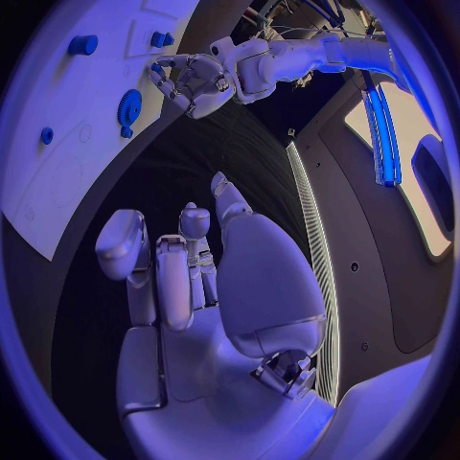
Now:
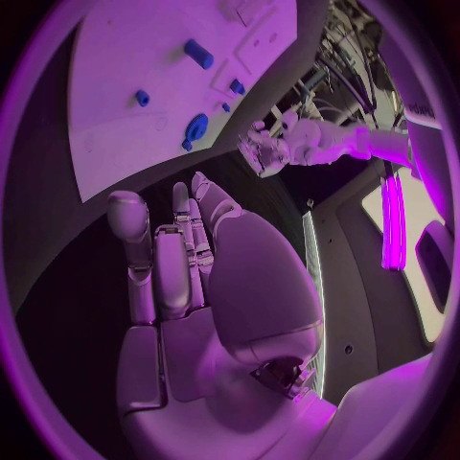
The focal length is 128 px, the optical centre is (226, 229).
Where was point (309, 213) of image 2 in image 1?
[292, 143]
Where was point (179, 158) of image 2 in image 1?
[125, 150]
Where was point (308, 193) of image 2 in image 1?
[287, 122]
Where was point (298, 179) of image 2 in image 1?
[274, 112]
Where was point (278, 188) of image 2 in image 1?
[255, 127]
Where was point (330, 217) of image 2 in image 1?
[314, 141]
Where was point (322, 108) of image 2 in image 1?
[284, 32]
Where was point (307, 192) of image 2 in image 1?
[286, 121]
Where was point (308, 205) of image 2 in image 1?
[289, 135]
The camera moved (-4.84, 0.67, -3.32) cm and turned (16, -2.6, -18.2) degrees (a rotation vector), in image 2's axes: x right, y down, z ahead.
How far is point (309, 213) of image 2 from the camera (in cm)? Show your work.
Match in image 1: (292, 143)
Lens distortion: too large to triangulate
Depth ≈ 274.1 cm
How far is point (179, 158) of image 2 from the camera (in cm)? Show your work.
Match in image 1: (125, 150)
Lens distortion: too large to triangulate
Depth ≈ 31.3 cm
